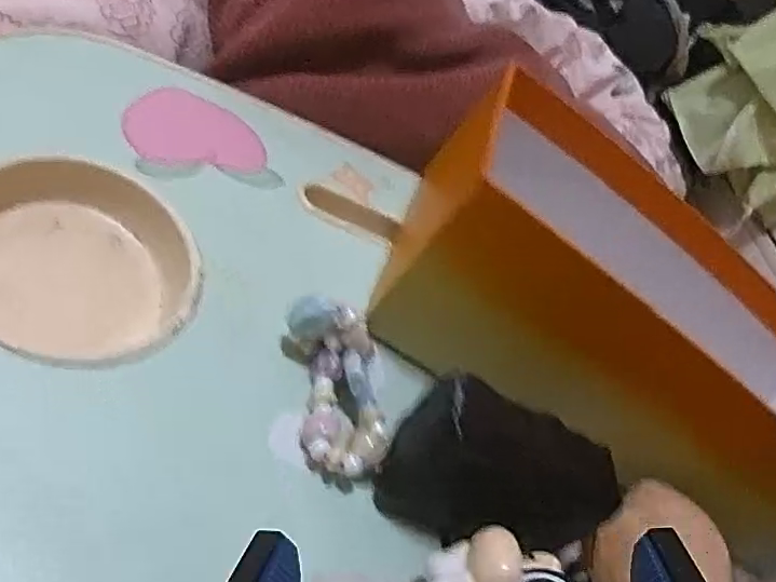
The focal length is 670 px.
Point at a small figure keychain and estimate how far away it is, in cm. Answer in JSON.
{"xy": [331, 335], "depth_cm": 18.2}
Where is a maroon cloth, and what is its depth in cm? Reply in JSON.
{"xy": [325, 23], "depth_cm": 25.9}
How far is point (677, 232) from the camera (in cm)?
31.4
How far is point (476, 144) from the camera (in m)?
0.207
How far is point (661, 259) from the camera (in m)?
0.325
